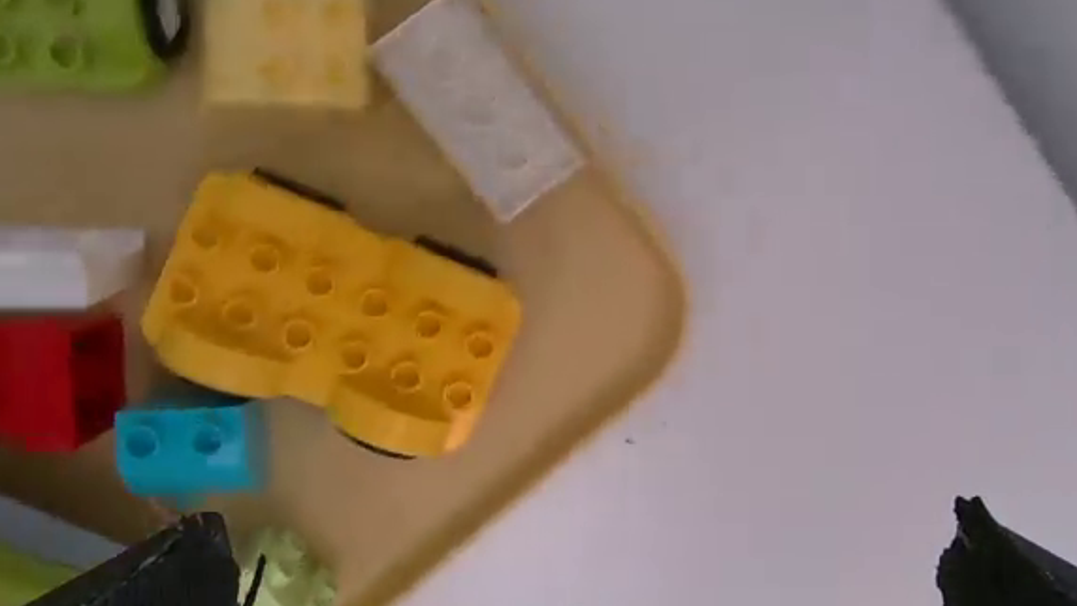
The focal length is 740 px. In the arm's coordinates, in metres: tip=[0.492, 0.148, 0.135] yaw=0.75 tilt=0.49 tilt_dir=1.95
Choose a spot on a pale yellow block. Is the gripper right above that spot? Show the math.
Pale yellow block: pixel (287, 46)
Spot straight below the gripper: (501, 397)
Offset right in the image: about -0.061 m
Offset up in the image: about 0.103 m
Image right, in the arm's axes = (cos(yaw), sin(yaw)) = (cos(0.75), sin(0.75)) = (0.732, 0.682)
Image up, in the arm's axes = (-sin(yaw), cos(yaw)) = (-0.682, 0.732)
Move = offset right * image right + offset up * image up = -0.061 * (0.732, 0.682) + 0.103 * (-0.682, 0.732) = (-0.115, 0.034) m
Goal = tip + move = (0.492, 0.148) + (-0.115, 0.034) = (0.377, 0.182) m
Distance to move = sqrt((-0.115)^2 + 0.034^2) = 0.120 m
Lined up (within 0.02 m)? 0.120 >= 0.02, so no
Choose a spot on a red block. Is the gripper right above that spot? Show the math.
Red block: pixel (51, 381)
Spot straight below the gripper: (501, 397)
Offset right in the image: about -0.119 m
Offset up in the image: about 0.012 m
Image right, in the arm's axes = (cos(yaw), sin(yaw)) = (cos(0.75), sin(0.75)) = (0.732, 0.682)
Image up, in the arm's axes = (-sin(yaw), cos(yaw)) = (-0.682, 0.732)
Move = offset right * image right + offset up * image up = -0.119 * (0.732, 0.682) + 0.012 * (-0.682, 0.732) = (-0.095, -0.072) m
Goal = tip + move = (0.492, 0.148) + (-0.095, -0.072) = (0.397, 0.076) m
Distance to move = sqrt((-0.095)^2 + (-0.072)^2) = 0.119 m
Lined up (within 0.02 m)? 0.119 >= 0.02, so no
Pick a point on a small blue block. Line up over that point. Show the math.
Small blue block: pixel (192, 448)
Spot straight below the gripper: (501, 397)
Offset right in the image: about -0.084 m
Offset up in the image: about -0.007 m
Image right, in the arm's axes = (cos(yaw), sin(yaw)) = (cos(0.75), sin(0.75)) = (0.732, 0.682)
Image up, in the arm's axes = (-sin(yaw), cos(yaw)) = (-0.682, 0.732)
Move = offset right * image right + offset up * image up = -0.084 * (0.732, 0.682) + (-0.007) * (-0.682, 0.732) = (-0.057, -0.062) m
Goal = tip + move = (0.492, 0.148) + (-0.057, -0.062) = (0.435, 0.086) m
Distance to move = sqrt((-0.057)^2 + (-0.062)^2) = 0.084 m
Lined up before moving (within 0.02 m)? 0.084 >= 0.02, so no
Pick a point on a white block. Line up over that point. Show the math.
White block: pixel (479, 104)
Spot straight below the gripper: (501, 397)
Offset right in the image: about -0.008 m
Offset up in the image: about 0.091 m
Image right, in the arm's axes = (cos(yaw), sin(yaw)) = (cos(0.75), sin(0.75)) = (0.732, 0.682)
Image up, in the arm's axes = (-sin(yaw), cos(yaw)) = (-0.682, 0.732)
Move = offset right * image right + offset up * image up = -0.008 * (0.732, 0.682) + 0.091 * (-0.682, 0.732) = (-0.068, 0.061) m
Goal = tip + move = (0.492, 0.148) + (-0.068, 0.061) = (0.424, 0.209) m
Distance to move = sqrt((-0.068)^2 + 0.061^2) = 0.091 m
Lined up before moving (within 0.02 m)? 0.091 >= 0.02, so no
